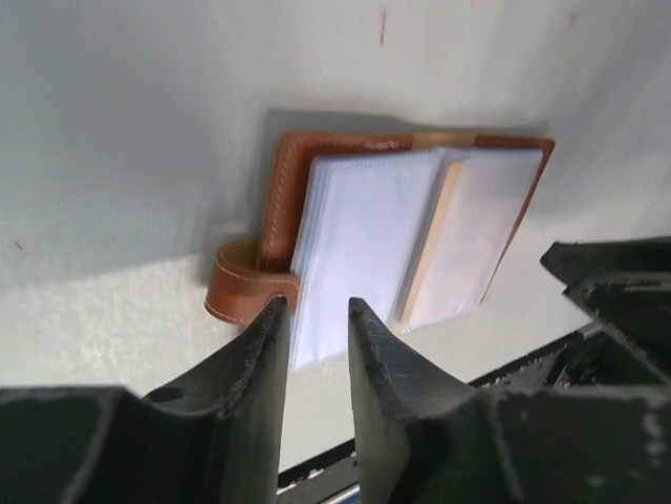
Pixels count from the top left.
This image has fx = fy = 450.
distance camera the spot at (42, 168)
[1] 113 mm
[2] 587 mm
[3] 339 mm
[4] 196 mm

1

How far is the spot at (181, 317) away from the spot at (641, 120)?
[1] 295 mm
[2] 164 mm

1

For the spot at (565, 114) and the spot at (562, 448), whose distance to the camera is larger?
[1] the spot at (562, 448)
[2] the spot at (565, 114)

2

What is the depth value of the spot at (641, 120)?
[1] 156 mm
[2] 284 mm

2

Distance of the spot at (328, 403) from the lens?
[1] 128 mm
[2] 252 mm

2

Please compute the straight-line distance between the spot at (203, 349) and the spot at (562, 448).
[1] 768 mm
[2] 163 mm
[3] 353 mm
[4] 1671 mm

2

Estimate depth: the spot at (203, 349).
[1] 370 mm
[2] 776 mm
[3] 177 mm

3

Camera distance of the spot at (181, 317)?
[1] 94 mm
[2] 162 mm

2

